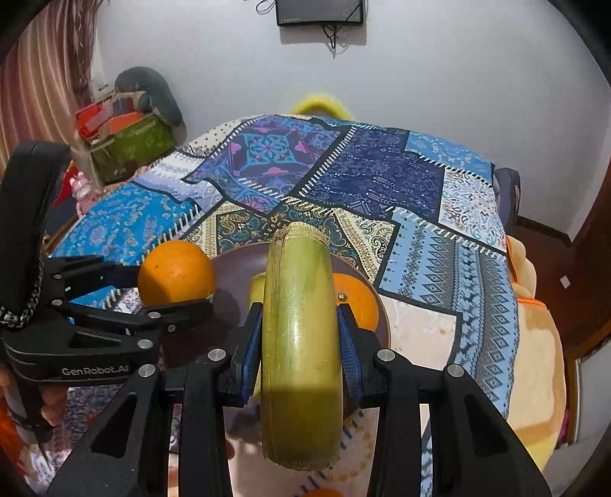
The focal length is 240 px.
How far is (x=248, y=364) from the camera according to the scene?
2.99 inches

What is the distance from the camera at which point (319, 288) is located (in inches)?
4.16

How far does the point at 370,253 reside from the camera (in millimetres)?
260

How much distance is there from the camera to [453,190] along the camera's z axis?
0.315 meters

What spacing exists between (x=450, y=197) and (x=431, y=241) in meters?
0.112

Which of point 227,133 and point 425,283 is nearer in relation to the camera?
point 425,283

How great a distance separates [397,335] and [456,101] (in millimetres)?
1220

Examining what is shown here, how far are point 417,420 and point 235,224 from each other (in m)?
0.288

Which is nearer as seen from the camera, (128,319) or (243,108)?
(128,319)

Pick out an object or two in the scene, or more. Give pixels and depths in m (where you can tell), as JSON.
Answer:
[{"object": "plated orange", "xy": [355, 302]}, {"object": "orange cushion", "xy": [542, 343]}, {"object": "plate", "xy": [236, 263], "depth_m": 0.236}]

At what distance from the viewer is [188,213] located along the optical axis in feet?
0.955

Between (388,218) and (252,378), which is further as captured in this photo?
(388,218)

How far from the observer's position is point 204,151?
0.411m

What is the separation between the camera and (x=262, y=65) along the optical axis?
36.33 inches

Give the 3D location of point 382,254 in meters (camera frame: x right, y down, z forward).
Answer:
(0.096, 0.001, 0.259)

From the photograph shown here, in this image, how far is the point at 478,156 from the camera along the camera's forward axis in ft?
1.123

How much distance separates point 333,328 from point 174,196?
1.109 ft

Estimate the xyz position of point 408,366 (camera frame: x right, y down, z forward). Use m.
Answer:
(0.038, 0.039, 0.068)
